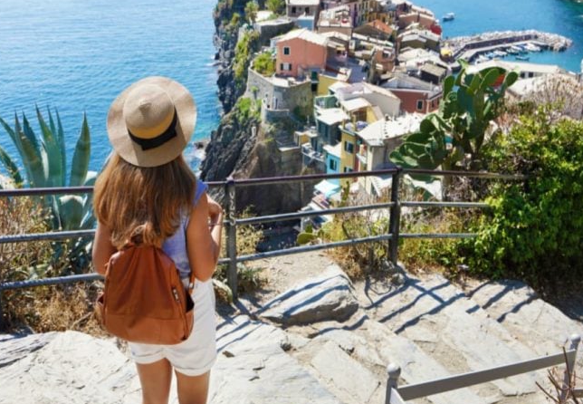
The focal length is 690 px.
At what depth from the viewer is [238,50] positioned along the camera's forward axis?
57.7 metres

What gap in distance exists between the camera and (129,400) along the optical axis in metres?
3.24

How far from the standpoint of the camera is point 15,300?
4229 mm

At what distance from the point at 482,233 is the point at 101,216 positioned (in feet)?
13.8

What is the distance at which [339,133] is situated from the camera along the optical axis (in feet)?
126

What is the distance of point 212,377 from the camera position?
3.60m

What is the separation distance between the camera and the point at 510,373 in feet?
9.17

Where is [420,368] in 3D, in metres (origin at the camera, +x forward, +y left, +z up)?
(4.31, -0.79, -1.01)

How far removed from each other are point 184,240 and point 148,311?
25 centimetres

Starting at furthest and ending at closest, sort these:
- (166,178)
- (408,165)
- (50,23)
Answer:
(50,23) → (408,165) → (166,178)

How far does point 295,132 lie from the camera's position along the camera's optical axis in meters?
43.7

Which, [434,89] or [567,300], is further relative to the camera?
[434,89]

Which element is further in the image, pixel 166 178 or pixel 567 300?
pixel 567 300

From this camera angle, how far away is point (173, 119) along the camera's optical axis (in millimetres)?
2173

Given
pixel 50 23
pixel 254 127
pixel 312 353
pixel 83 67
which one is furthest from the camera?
pixel 50 23

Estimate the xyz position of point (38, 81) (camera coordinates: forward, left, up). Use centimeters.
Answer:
(5467, 2042, 967)

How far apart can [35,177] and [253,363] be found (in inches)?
115

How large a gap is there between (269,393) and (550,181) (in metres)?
3.35

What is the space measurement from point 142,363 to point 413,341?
8.77 feet

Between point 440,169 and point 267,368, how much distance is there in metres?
3.07

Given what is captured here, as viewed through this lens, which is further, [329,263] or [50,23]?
[50,23]

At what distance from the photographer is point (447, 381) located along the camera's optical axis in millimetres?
2550

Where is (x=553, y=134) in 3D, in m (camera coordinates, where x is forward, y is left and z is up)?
(5.97, -2.23, 0.58)
